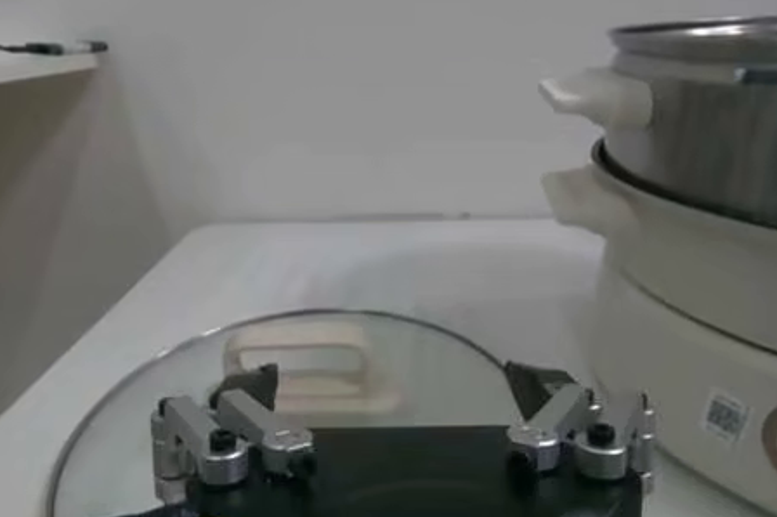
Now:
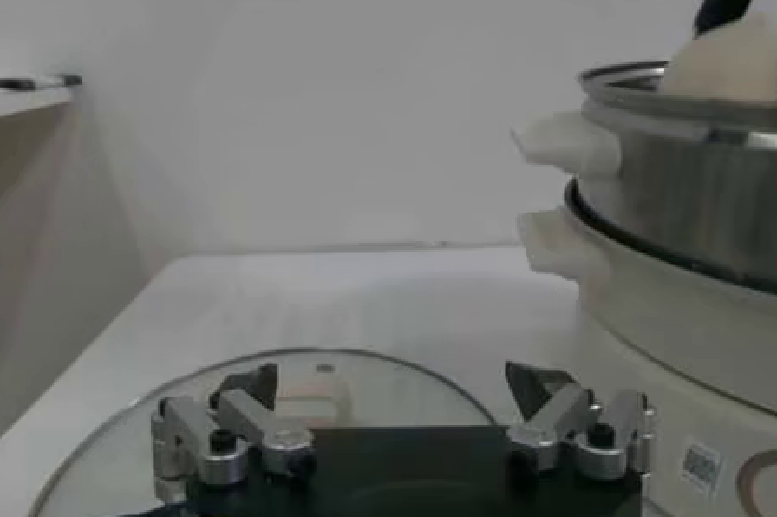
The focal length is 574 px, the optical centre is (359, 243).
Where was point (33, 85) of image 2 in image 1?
[61, 51]
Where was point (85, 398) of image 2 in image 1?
[111, 352]
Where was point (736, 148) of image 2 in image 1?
[773, 88]
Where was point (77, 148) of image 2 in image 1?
[102, 114]
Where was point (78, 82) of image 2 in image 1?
[105, 49]
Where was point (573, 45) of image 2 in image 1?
[601, 12]
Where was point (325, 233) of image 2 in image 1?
[346, 202]
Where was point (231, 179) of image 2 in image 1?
[254, 147]
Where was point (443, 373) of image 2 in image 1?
[463, 335]
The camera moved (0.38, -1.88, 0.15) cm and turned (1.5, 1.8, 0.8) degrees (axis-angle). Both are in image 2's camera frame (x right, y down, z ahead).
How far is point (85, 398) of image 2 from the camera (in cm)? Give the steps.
Same point in image 1: (111, 352)
Lens distortion: small
With the camera's turn undone = (111, 352) rotated by (-1.5, -1.8, -0.8) degrees = (90, 373)
Parallax in y = 373 - 398 = -25 px
Pixels from centre = 373 - 243 = 130 px
Depth = (focal length * move down - pixels from centre * move ahead) / parallax = (574 * (-1.88) - 130 * 0.15) / (-25) = (-1079.12 - 19.5) / (-25) = -1098.62 / (-25) = 43.9 cm
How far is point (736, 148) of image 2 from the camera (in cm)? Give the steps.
Same point in image 1: (773, 88)
Lens distortion: small
With the camera's turn undone = (773, 88) rotated by (-1.5, -1.8, -0.8) degrees = (742, 102)
Parallax in y = 102 - 148 = -46 px
Pixels from centre = 102 - 243 = -141 px
Depth = (focal length * move down - pixels from centre * move ahead) / parallax = (574 * (-1.88) - (-141) * 0.15) / (-46) = (-1079.12 - (-21.15)) / (-46) = -1057.97 / (-46) = 23.0 cm
